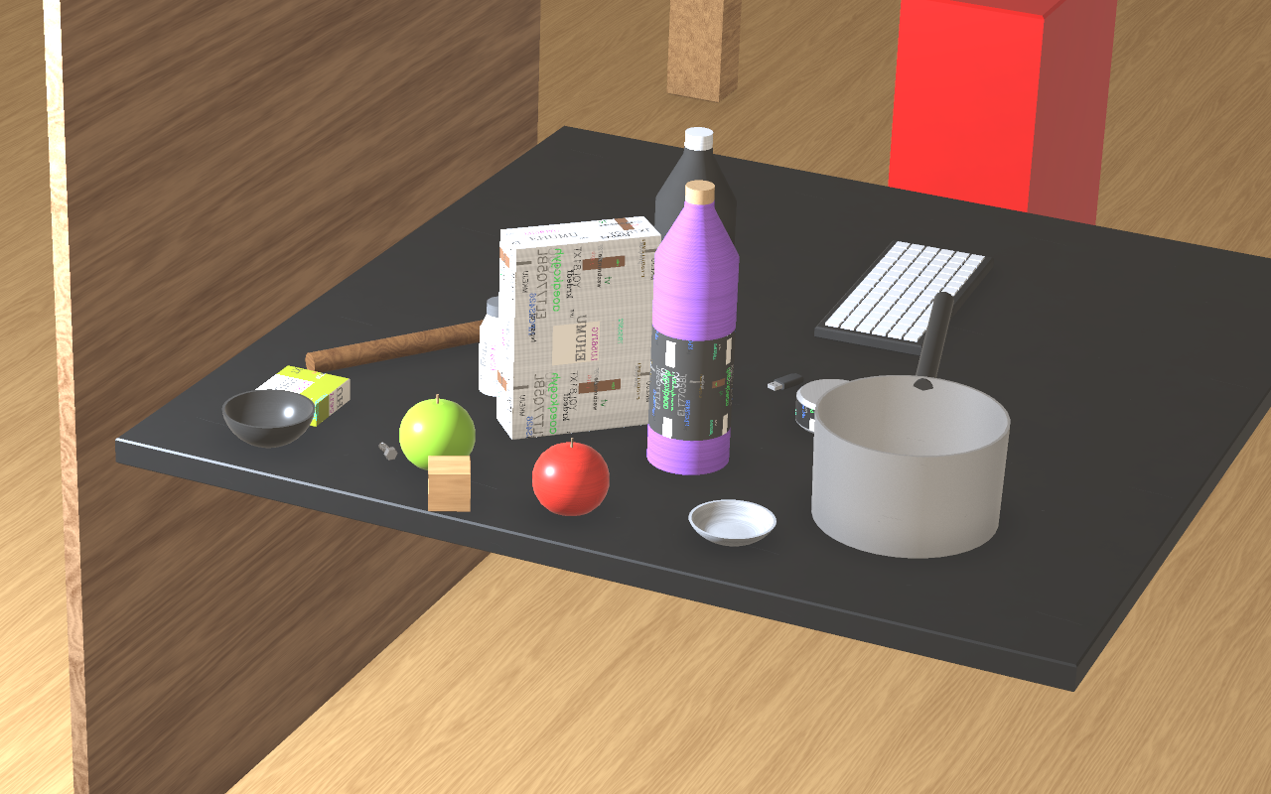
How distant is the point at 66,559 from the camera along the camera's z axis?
3716 mm

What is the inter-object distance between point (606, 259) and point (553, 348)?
0.112 m

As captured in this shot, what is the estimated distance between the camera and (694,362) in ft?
11.648

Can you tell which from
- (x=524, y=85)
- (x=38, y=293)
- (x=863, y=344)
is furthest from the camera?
(x=38, y=293)

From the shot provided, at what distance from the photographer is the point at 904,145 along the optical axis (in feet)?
15.185

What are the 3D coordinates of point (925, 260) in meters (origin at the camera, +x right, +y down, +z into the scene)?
(0.352, -0.166, 4.134)

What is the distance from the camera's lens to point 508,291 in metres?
3.618

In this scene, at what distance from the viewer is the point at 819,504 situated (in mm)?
3492

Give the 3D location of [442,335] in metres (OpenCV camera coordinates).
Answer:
(-0.219, -0.069, 3.864)

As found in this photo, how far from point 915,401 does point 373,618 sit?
1.100m

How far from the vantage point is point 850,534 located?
346.0 centimetres

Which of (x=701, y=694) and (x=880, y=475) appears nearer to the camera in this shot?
(x=880, y=475)

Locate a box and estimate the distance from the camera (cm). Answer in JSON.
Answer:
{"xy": [575, 327], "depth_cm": 363.7}

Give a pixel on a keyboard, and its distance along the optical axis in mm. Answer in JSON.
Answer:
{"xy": [902, 297], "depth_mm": 4026}

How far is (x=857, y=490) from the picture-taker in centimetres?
343.4

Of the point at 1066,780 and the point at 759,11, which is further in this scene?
the point at 759,11

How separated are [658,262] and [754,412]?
0.293m

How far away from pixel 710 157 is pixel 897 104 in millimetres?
994

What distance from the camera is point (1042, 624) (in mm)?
3326
